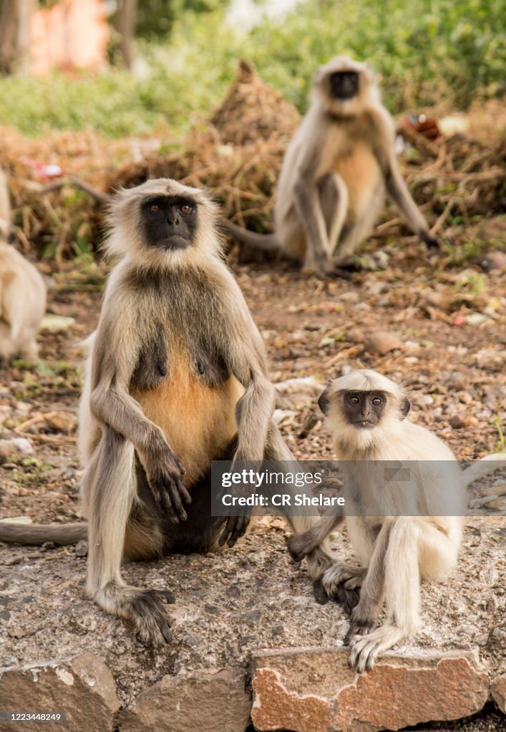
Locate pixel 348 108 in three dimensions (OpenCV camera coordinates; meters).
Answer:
(0.75, -2.03, 7.61)

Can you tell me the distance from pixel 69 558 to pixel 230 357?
1013 millimetres

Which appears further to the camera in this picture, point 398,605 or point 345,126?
point 345,126

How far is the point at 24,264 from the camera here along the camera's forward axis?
263 inches

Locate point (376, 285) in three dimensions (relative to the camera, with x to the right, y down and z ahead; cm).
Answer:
(88, -57, 691)

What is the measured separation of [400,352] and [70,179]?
393cm

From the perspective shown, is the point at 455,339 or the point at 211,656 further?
the point at 455,339

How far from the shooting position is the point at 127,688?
327 cm

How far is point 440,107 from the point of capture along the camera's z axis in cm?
1055

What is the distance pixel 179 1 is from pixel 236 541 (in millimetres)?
23661

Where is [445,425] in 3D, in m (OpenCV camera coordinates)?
(0.92, 0.29, 4.65)

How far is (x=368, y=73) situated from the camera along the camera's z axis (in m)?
7.70

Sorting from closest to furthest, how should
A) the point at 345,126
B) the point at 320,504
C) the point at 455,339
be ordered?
the point at 320,504 < the point at 455,339 < the point at 345,126

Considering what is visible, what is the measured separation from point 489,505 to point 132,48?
63.2 feet

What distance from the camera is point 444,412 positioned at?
4.80 meters

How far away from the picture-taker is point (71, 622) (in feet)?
10.9

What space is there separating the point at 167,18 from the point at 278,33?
14.2 meters

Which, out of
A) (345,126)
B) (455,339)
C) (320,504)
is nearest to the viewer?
(320,504)

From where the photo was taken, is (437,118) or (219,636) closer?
(219,636)

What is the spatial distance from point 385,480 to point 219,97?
413 inches

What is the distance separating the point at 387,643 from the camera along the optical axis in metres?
3.07

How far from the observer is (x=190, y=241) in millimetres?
3596

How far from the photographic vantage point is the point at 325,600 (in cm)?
337
